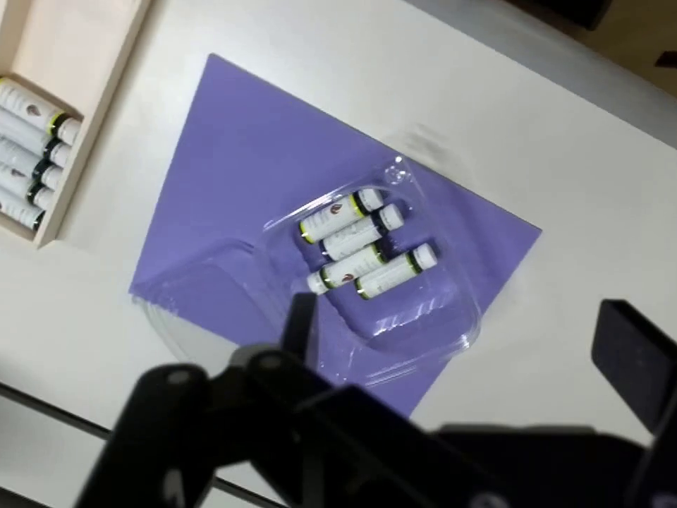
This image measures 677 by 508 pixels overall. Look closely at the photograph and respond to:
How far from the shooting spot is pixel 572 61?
1.362 ft

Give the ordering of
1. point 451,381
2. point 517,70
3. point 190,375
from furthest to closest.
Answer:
point 451,381, point 517,70, point 190,375

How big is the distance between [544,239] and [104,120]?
1.374 ft

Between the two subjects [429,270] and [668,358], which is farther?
[429,270]

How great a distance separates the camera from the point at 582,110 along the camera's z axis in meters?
0.424

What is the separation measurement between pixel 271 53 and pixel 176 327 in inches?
11.85

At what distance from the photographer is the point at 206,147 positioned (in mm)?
479

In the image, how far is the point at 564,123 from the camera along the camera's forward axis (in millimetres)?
430

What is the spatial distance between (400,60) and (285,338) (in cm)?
35.5

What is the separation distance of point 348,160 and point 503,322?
0.224m

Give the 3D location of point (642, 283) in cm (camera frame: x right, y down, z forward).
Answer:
(28.7, 2.8, 47.6)

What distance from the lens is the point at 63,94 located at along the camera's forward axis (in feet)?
1.561

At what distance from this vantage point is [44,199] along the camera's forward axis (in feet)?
1.631

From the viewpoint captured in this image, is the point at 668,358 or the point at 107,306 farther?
the point at 107,306

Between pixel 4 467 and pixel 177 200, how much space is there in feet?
1.544

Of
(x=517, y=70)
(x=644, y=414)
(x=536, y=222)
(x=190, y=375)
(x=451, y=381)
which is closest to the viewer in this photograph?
(x=190, y=375)

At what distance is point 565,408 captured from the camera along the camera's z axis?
0.542 m

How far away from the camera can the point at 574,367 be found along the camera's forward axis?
521 mm

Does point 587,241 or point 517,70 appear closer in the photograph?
point 517,70

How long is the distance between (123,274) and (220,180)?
0.508 ft

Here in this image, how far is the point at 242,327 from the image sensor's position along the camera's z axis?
55.2 centimetres

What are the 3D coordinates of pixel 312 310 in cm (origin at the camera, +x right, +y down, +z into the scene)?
(-0.7, 1.5, 14.1)

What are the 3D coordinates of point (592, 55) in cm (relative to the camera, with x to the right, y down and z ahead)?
(20.8, -16.3, 41.5)
